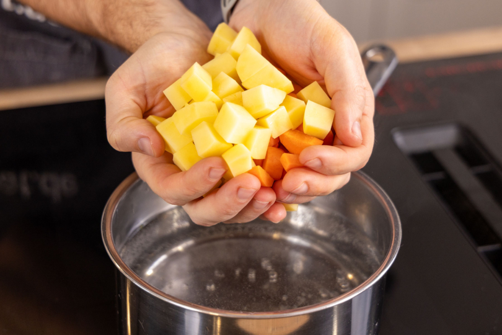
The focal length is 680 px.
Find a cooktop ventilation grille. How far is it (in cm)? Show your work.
Position in the image: (462, 182)
Edge pixels: (427, 126), (501, 280)
Size in pixels = √((501 - 427)² + (280 - 126)²) = 171 px
Physical size ≈ 13.0 cm
Depth = focal length × physical size / size in pixels = 680 × 13.0 / 171 = 51.7 cm
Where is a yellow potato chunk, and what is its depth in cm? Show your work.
Position in the image: (269, 79)
Edge pixels: (242, 80), (292, 82)
Size in pixels = √((292 - 242)² + (82 - 80)²) = 50 px
Physical size ≈ 3.0 cm
Depth = focal length × physical size / size in pixels = 680 × 3.0 / 50 = 40.8 cm
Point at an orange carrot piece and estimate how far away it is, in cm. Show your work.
Position in the image: (298, 141)
Edge pixels: (281, 139), (321, 142)
Size in pixels = √((321 - 281)² + (142 - 139)²) = 40 px
Physical size ≈ 2.4 cm
Depth = focal length × physical size / size in pixels = 680 × 2.4 / 40 = 40.8 cm
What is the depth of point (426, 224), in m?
0.461
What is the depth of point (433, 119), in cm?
56.7
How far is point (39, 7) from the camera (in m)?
0.580
